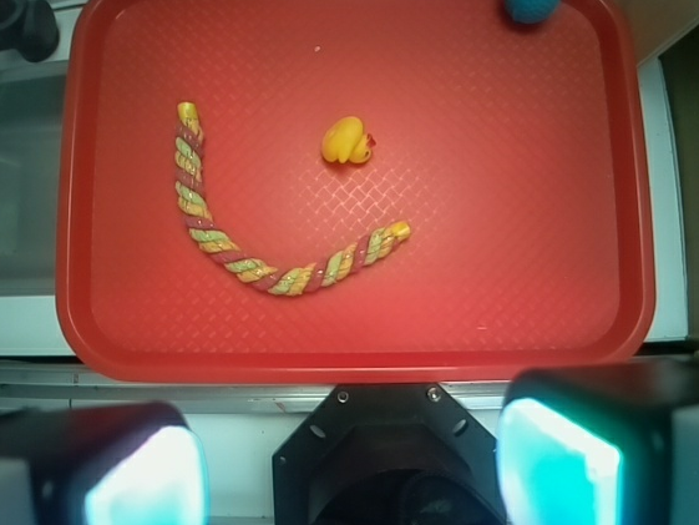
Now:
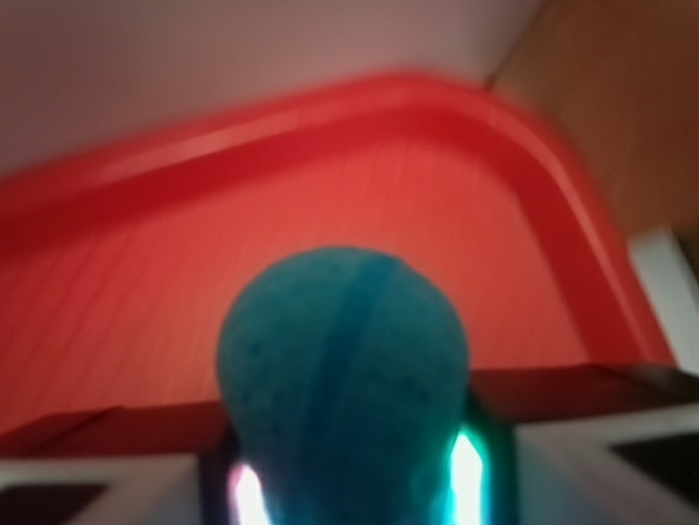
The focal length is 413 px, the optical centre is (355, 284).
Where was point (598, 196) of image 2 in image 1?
[632, 38]
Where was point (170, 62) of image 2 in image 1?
out of view
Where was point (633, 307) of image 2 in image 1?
[631, 81]
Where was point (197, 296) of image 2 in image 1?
[467, 25]
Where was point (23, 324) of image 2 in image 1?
[403, 13]
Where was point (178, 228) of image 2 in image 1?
[466, 0]
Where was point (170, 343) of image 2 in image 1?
[453, 37]
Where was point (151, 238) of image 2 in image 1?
[456, 0]
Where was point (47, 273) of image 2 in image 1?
out of view
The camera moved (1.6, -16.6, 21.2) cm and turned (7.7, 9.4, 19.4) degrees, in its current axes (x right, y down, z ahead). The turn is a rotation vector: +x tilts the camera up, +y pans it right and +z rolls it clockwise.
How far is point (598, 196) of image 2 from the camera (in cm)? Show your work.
In image 1: (632, 38)
Lens distortion: too large to triangulate
Depth ≈ 12.4 cm
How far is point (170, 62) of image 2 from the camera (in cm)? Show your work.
In image 1: out of view, so can't triangulate
Depth ≈ 9.2 cm
